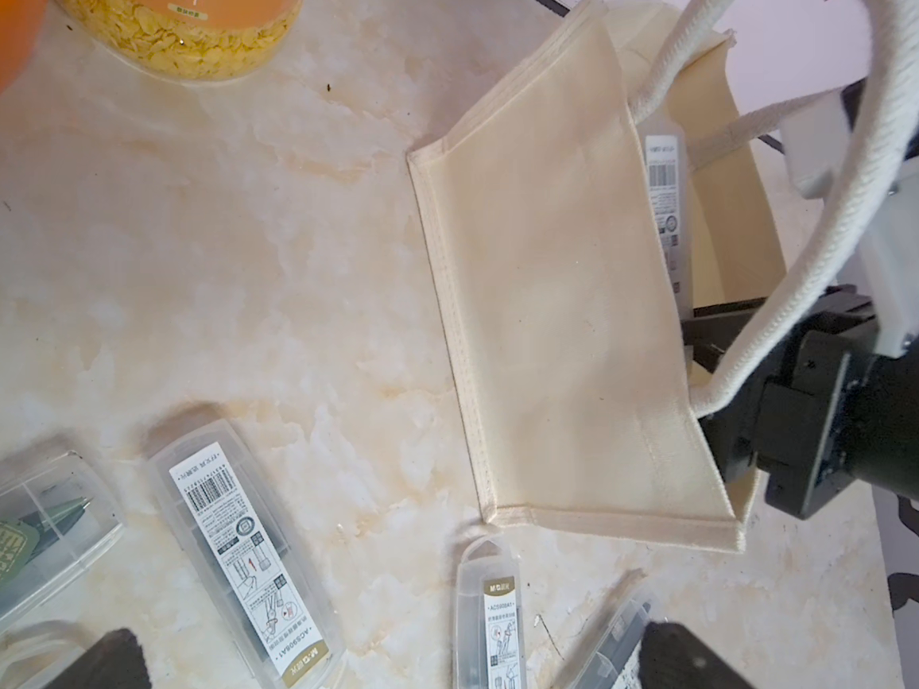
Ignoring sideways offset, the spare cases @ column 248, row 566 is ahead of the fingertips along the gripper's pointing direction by 0.117 m.
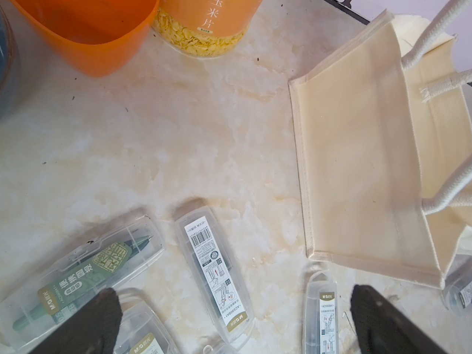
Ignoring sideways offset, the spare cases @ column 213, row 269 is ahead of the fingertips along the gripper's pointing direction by 0.120 m.
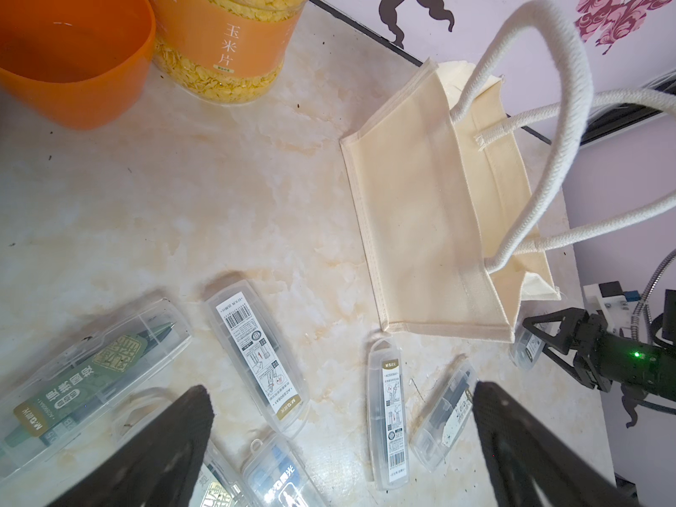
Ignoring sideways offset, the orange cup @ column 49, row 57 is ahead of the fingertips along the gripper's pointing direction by 0.208 m.
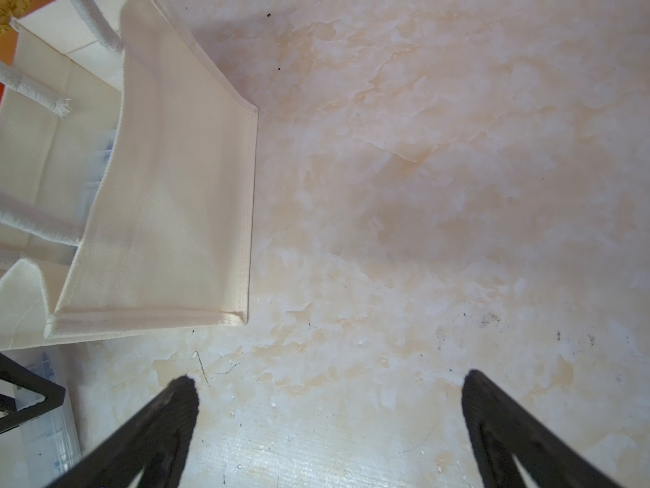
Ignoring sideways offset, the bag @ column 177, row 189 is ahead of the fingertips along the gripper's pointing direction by 0.141 m.
